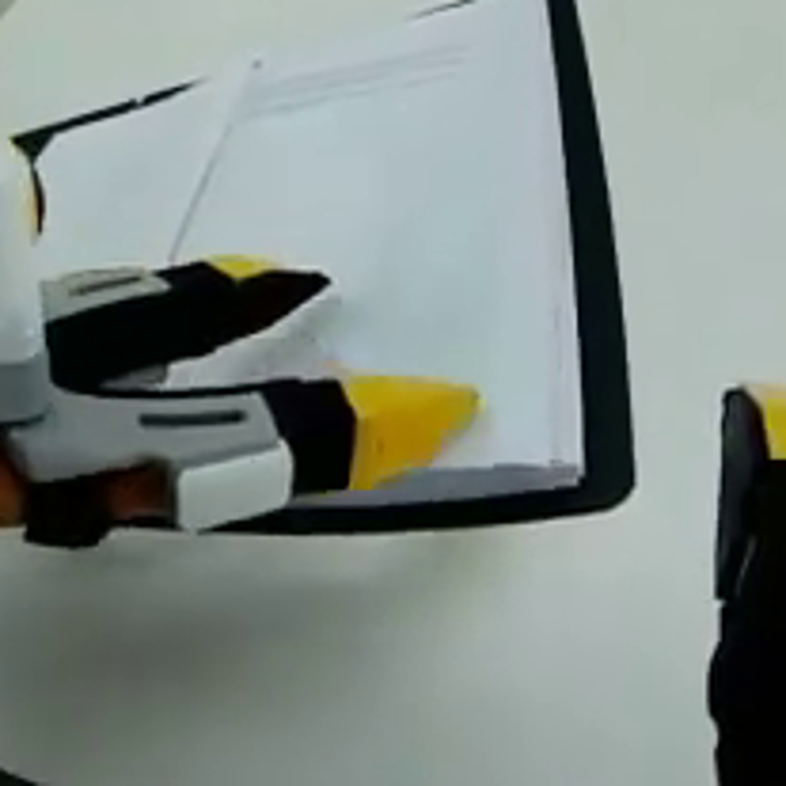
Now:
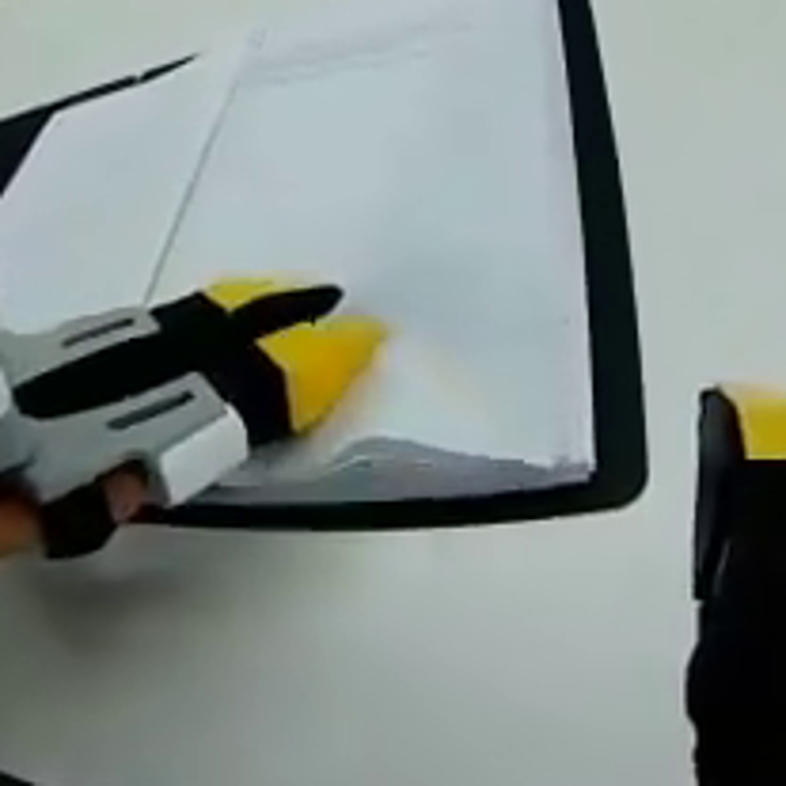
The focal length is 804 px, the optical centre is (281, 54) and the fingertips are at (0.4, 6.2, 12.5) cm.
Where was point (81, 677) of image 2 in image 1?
[74, 676]
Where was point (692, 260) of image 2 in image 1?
[680, 277]
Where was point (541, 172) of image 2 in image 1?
[533, 194]
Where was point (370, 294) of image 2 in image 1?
[369, 307]
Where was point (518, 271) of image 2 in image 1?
[511, 287]
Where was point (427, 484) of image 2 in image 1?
[427, 488]
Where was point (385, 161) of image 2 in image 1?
[382, 184]
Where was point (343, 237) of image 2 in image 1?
[343, 256]
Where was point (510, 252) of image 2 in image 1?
[504, 269]
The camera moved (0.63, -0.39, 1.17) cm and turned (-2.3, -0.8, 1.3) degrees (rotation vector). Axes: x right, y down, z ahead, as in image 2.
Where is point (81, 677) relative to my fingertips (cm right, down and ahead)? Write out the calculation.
Match in image 1: (74, 676)
Lens distortion: noticeable, but triangulation still works here
With the camera's turn undone = (74, 676) rotated by (2.3, 0.8, -1.3) degrees = (105, 628)
Shift in y = 628 − 677 = -49 px
Pixels from centre = 628 − 54 = 574 px
Depth = (focal length × move down − pixels from centre × move ahead) / shift = (804 × (-0.39) − 574 × 1.17) / (-49) = (-313.56 − 671.58) / (-49) = -985.14 / (-49) = 20.1 cm
Right of the camera ≈ -6.6 cm
Down from the camera ≈ 20.7 cm
Offset = (right, down, depth) − fingertips = (-6.6, 20.7, 20.1) − (0.4, 6.2, 12.5) = (-7.0, 14.5, 7.6) cm
If I closed now, would that point be between the fingertips? no
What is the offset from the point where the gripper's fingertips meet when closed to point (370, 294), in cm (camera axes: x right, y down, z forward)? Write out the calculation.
Match in image 1: (369, 307)
Lens distortion: too large to triangulate
Depth by eye ≈ 28.2 cm
Right of the camera ≈ 3.2 cm
Down from the camera ≈ 8.7 cm
Offset = (right, down, depth) − fingertips = (3.2, 8.7, 28.2) − (0.4, 6.2, 12.5) = (2.8, 2.5, 15.7) cm
If I closed now, would that point be between the fingertips? no
